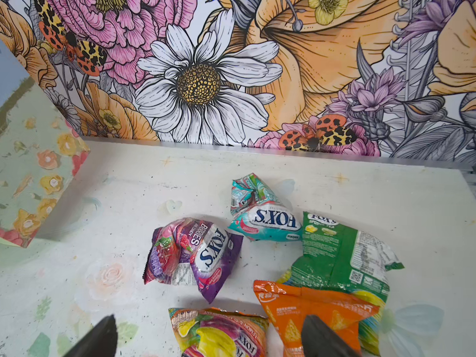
Given the teal packet @ (264, 220) and the orange packet @ (289, 303), the object more distant from the gripper's fingertips is the teal packet.
Relative to the gripper's fingertips, the more distant of the pink-purple packet @ (195, 250) and the green packet @ (345, 261) is the green packet.
